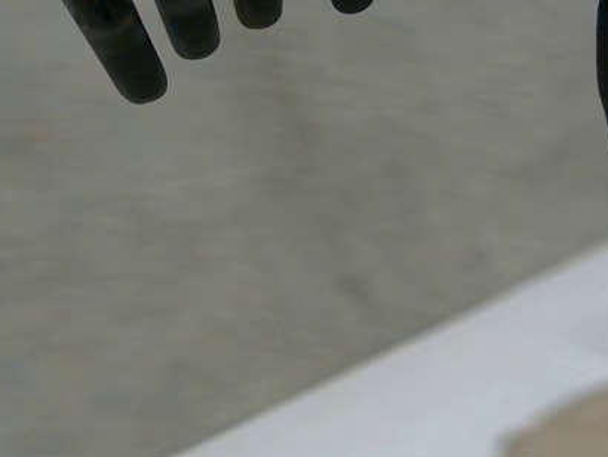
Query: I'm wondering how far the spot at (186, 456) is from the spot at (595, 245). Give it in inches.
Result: 25.8
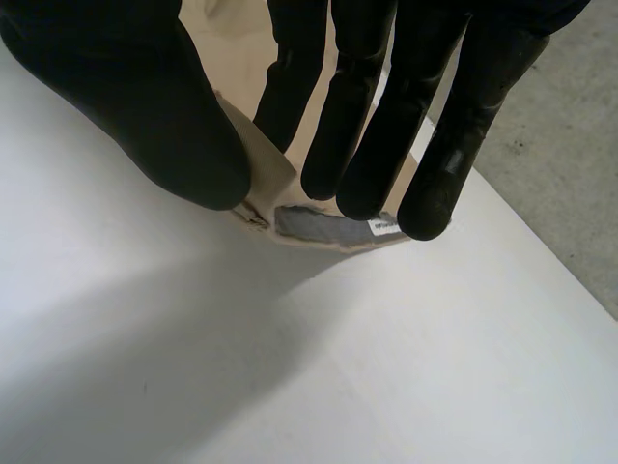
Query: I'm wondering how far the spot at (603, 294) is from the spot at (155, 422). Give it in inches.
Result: 27.0
